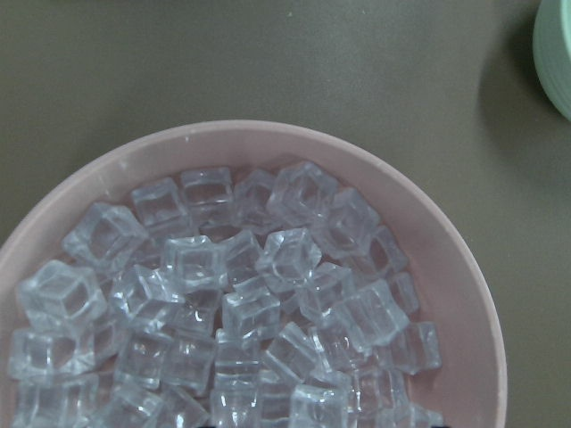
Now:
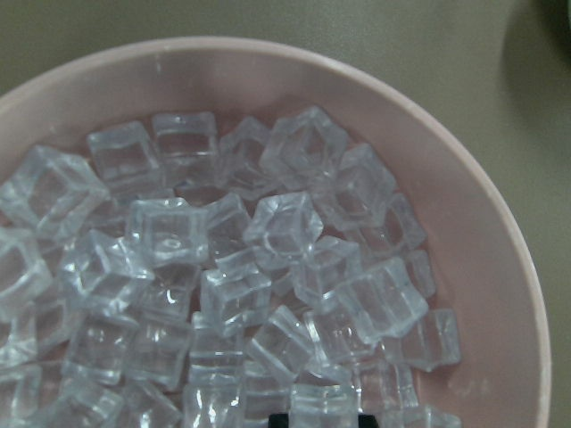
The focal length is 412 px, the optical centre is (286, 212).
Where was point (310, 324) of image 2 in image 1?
[315, 337]
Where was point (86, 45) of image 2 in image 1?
[123, 108]
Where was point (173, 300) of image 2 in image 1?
[200, 319]
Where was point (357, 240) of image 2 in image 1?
[350, 265]
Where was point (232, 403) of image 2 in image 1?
[251, 405]
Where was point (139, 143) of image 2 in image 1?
[170, 193]
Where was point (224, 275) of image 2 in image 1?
[241, 297]
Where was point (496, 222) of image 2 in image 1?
[456, 250]
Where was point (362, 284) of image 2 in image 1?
[353, 303]
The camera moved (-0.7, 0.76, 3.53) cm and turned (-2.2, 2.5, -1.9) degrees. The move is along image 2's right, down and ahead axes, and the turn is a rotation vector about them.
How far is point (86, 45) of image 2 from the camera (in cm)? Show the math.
In image 1: (123, 108)
Lens distortion: small
Corrected for the turn = (123, 108) rotated by (2.2, -2.5, 1.9) degrees = (104, 83)
Disparity in y = 83 - 45 = 38 px
Pixels from centre = 83 - 212 = -129 px
Depth = (focal length * move down - pixels from centre * move ahead) / disparity = (412 * 0.76 - (-129) * 3.53) / 38 = (313.12 - (-455.37)) / 38 = 768.49 / 38 = 20.2 cm
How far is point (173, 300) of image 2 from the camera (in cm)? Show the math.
In image 1: (200, 319)
Lens distortion: small
Corrected for the turn = (200, 319) rotated by (2.2, -2.5, 1.9) degrees = (179, 300)
Disparity in x = 179 - 173 = 6 px, too small to triangulate
Depth by eye ≈ 15.6 cm
